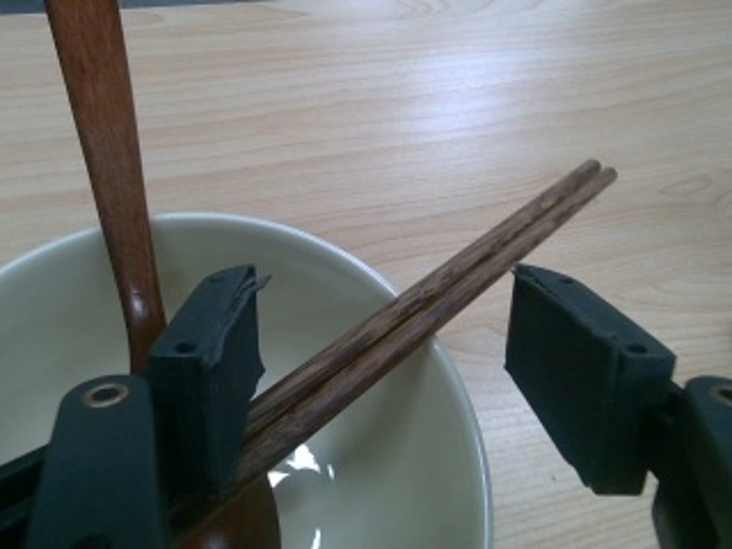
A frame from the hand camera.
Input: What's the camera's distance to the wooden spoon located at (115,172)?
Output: 110 millimetres
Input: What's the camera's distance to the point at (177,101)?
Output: 240 millimetres
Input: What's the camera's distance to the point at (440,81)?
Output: 282 millimetres
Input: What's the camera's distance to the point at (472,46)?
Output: 306 millimetres
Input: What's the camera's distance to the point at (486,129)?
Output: 265 millimetres
